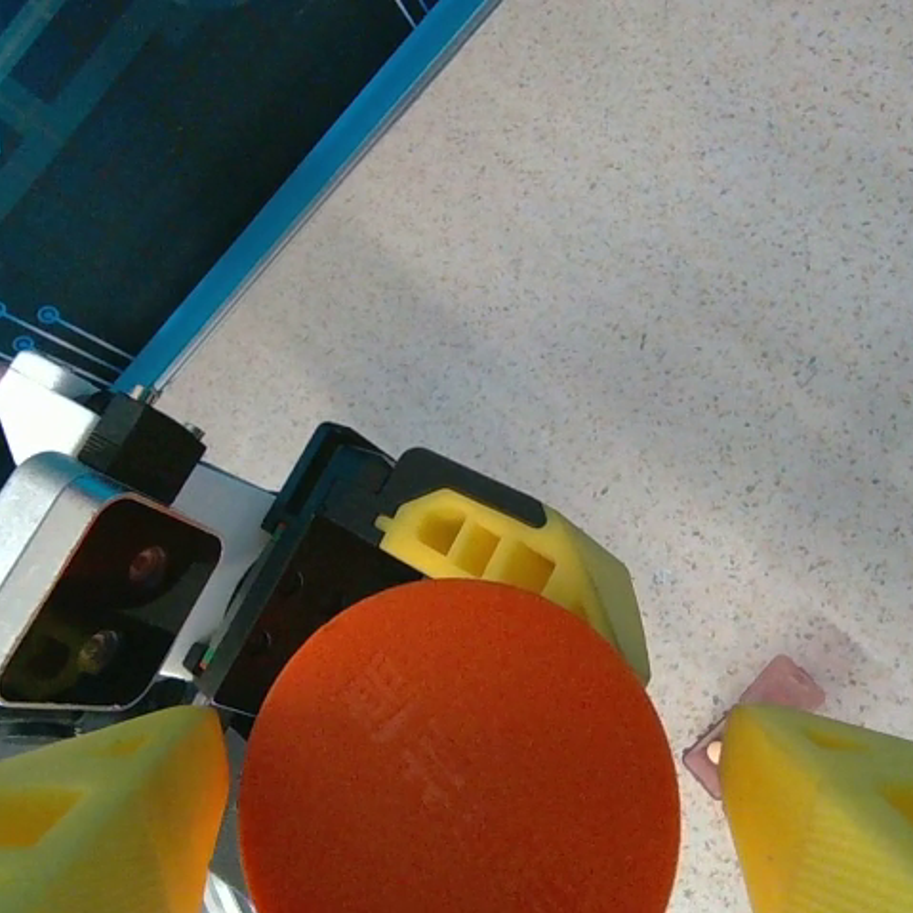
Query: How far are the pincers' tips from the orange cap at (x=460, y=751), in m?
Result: 0.011
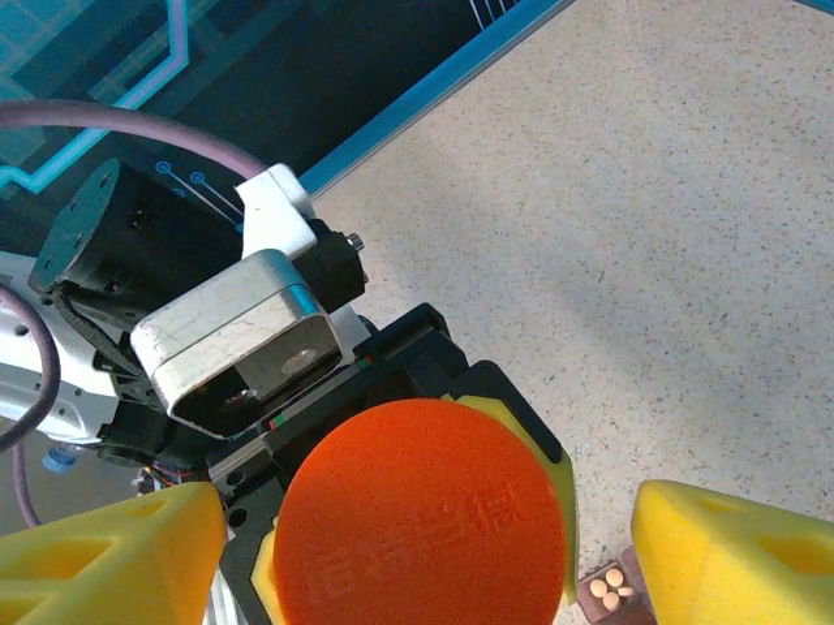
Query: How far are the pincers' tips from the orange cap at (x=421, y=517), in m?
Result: 0.009
